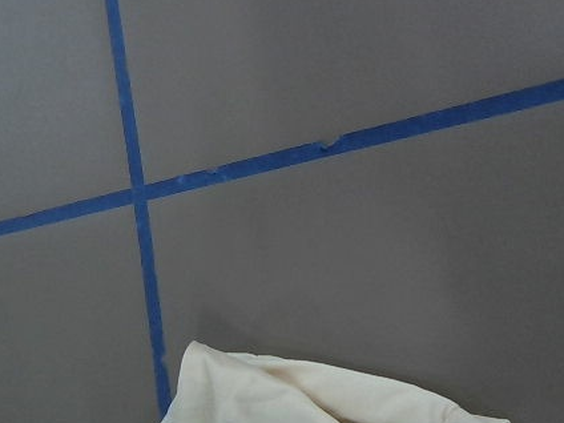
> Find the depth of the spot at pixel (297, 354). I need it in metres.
That's 0.336 metres.
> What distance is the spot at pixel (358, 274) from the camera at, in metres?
Approximately 0.325 metres.
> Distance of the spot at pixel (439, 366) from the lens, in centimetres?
30.4 centimetres.
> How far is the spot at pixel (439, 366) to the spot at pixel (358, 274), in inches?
2.5 inches
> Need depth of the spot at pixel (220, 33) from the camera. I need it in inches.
The depth is 14.7 inches.
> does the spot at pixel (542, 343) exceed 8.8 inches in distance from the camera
yes
